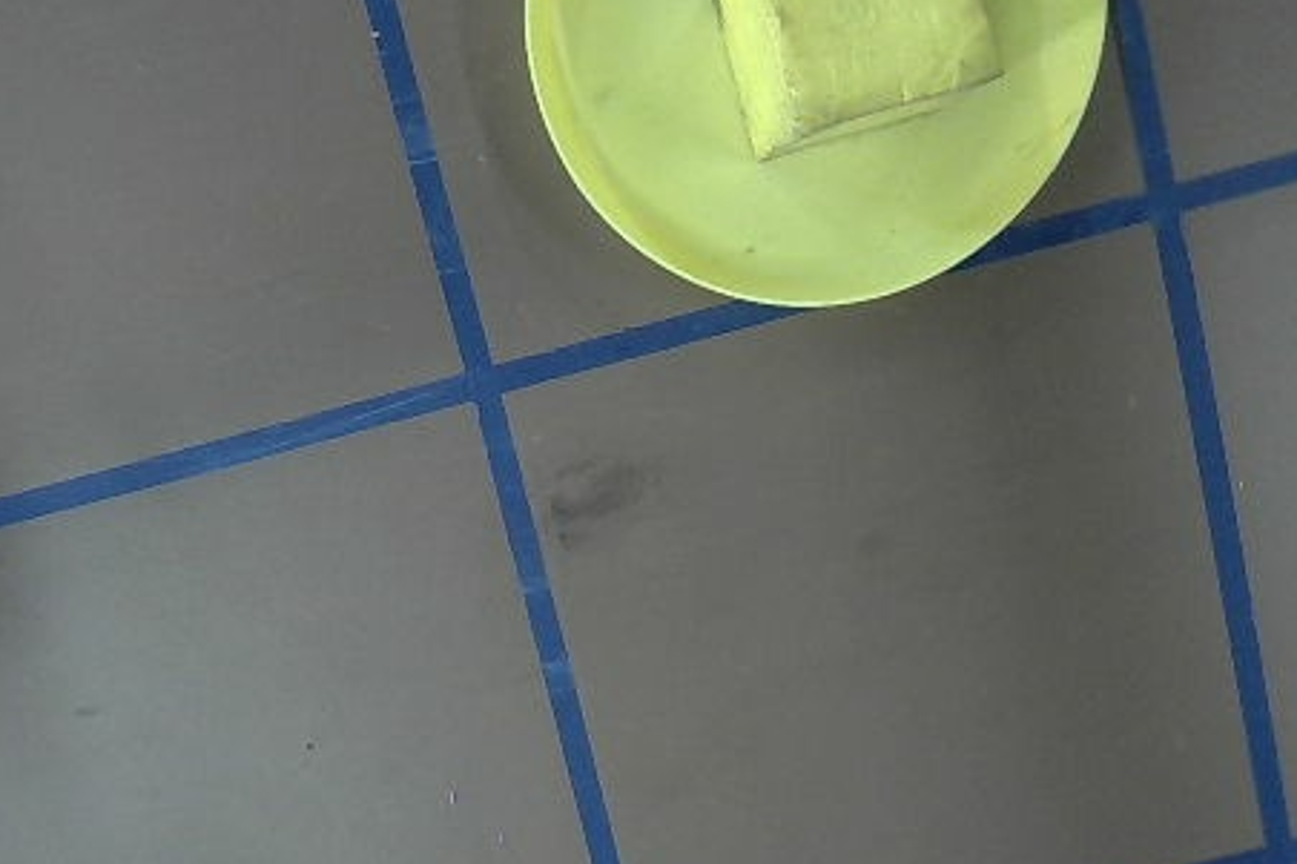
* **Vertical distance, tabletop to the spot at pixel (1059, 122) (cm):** 1.7
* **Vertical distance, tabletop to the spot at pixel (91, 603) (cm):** 0.0
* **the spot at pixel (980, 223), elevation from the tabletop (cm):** 1.7
